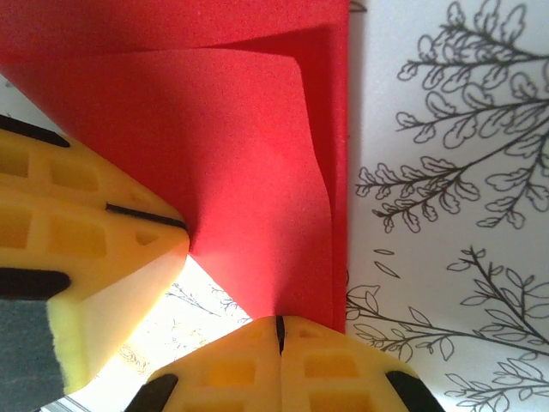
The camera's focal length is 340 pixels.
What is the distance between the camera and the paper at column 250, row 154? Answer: Close to 69 mm.
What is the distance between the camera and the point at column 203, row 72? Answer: Close to 65 mm.
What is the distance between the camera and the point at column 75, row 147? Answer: Close to 84 mm.
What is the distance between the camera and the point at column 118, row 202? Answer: Close to 78 mm.
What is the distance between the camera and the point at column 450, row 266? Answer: Close to 63 mm.
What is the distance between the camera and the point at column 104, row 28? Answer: Close to 71 mm.
